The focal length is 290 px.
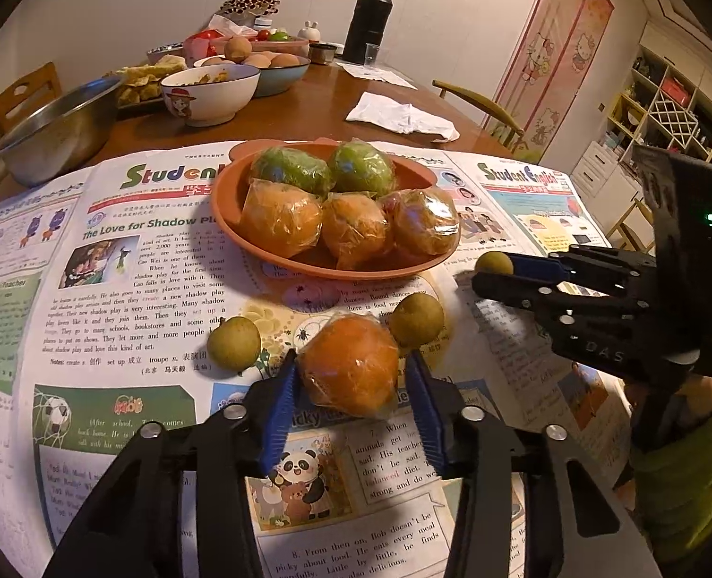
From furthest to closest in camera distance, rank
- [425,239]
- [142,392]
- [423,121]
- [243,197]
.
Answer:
[423,121] > [243,197] > [425,239] > [142,392]

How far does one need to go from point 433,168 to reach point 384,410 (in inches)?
10.26

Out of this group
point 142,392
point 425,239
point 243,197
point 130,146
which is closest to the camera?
point 142,392

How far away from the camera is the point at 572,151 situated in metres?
1.948

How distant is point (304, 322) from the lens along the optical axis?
141 mm

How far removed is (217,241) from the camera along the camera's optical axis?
0.156 metres

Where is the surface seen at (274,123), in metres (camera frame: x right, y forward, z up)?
(-0.091, 0.278, 0.185)

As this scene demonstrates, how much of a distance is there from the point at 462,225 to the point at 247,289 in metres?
0.175

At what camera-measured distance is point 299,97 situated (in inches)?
13.86

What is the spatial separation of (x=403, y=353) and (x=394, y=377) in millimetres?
42

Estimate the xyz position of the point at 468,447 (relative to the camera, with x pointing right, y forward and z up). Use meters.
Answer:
(0.030, 0.065, -0.042)

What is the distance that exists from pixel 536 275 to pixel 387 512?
0.536 ft

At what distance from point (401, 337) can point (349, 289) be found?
1.59 inches

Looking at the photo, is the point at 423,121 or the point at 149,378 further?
the point at 423,121

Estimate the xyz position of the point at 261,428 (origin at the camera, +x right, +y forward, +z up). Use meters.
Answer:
(-0.025, 0.070, -0.038)

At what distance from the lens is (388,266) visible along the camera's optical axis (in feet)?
0.525

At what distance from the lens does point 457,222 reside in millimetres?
149

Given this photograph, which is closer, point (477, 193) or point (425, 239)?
point (425, 239)

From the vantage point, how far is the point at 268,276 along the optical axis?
0.497 ft

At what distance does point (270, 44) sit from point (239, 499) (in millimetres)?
589

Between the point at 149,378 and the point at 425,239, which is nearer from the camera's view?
the point at 149,378

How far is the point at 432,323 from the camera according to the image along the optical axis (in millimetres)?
135

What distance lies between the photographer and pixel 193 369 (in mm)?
112
